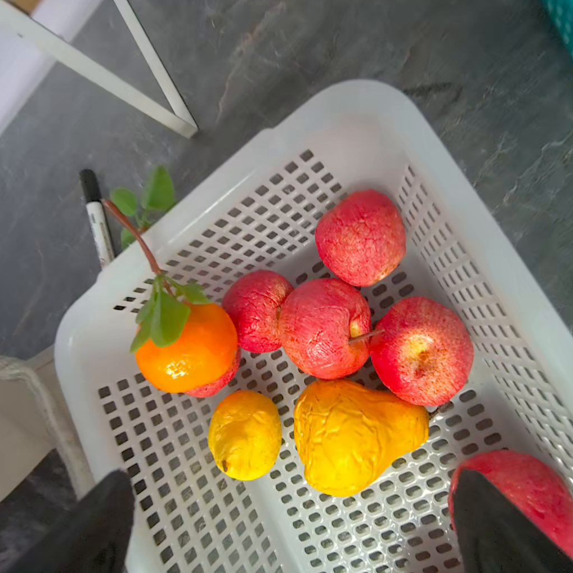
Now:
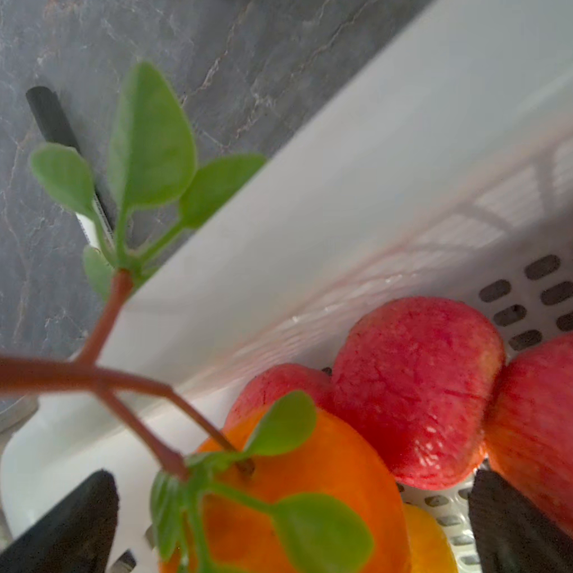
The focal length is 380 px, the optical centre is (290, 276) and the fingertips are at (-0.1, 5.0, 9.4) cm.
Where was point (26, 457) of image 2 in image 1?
[78, 314]
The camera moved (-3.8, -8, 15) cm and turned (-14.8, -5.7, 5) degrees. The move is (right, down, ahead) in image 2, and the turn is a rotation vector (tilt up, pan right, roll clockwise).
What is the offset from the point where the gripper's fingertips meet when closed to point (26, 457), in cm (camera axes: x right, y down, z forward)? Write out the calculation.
Same point in image 1: (78, 314)
Lens distortion: small
Corrected for the turn = (78, 314) rotated by (14.8, 5.7, -5) degrees = (125, 232)
Parallax in y = 232 - 457 = -225 px
Pixels from centre = 232 - 276 = -44 px
Depth = (focal length × move down - pixels from centre × move ahead) / parallax = (380 × (-8) - (-44) × 15) / (-225) = (-3040 - (-660)) / (-225) = -2380 / (-225) = 10.6 cm
Right of the camera ≈ -7.4 cm
Down from the camera ≈ 4.7 cm
From the fingertips = (right, down, depth) - fingertips = (-7.4, 4.7, 10.6) - (-0.1, 5.0, 9.4) = (-7.3, -0.3, 1.2) cm
Between the fingers? no
